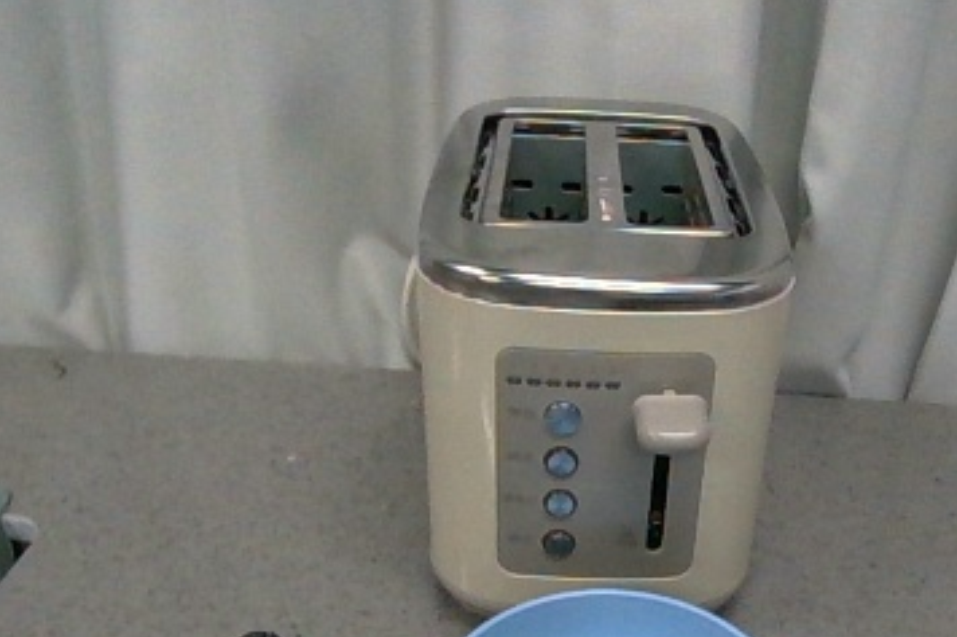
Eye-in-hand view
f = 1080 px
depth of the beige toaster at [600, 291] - 39.8 cm
